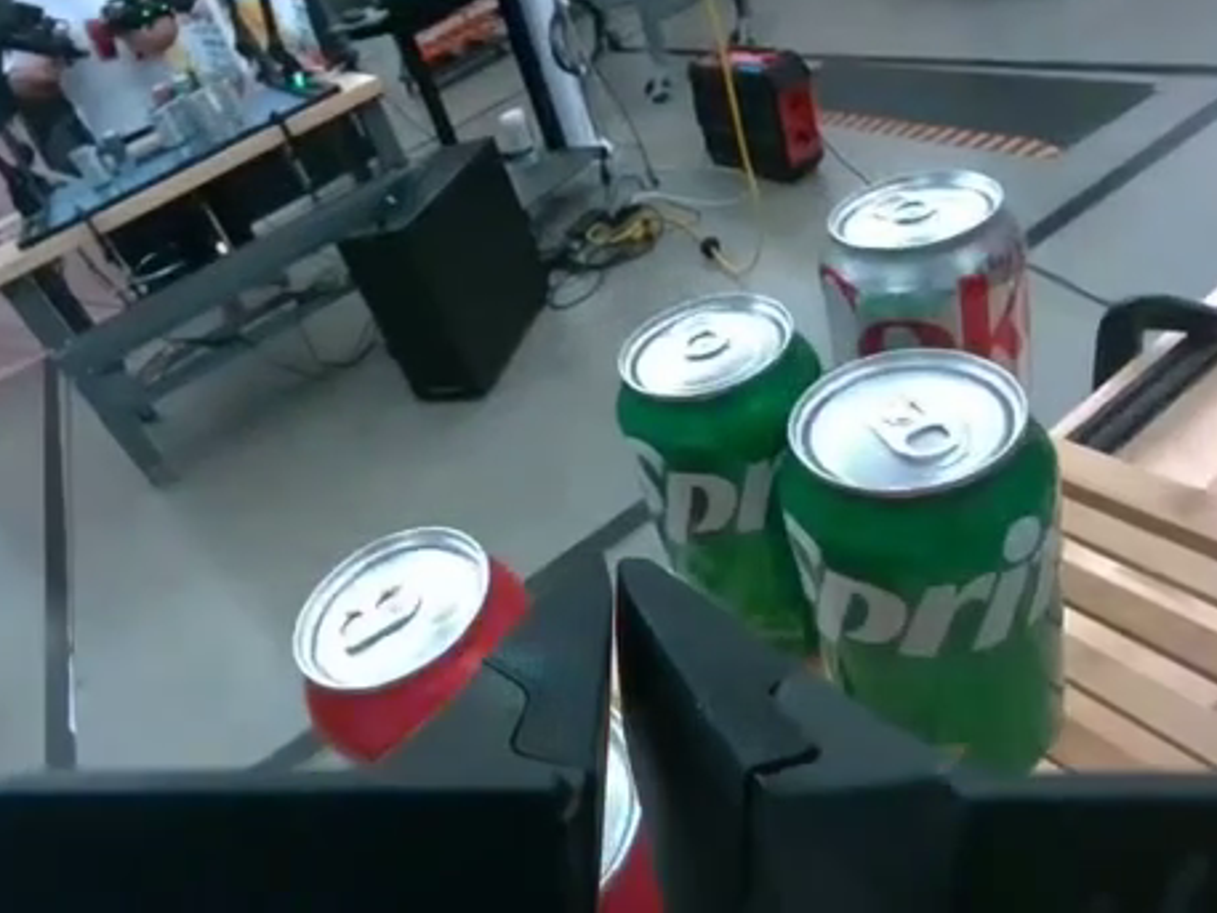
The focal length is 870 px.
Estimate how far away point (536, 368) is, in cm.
253.2
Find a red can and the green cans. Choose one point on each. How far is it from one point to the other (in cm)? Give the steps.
Red can: pixel (398, 632), depth ≈ 21.0 cm
Green cans: pixel (925, 541), depth ≈ 19.2 cm
Gap in the image plane ≈ 12.3 cm
Depth gap = 21.0 − 19.2 = 1.8 cm
Distance = √(gap in the image plane² + depth gap²) = √(12.3² + 1.8²) = 12.4 cm
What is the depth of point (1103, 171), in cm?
233.2
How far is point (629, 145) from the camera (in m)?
3.639
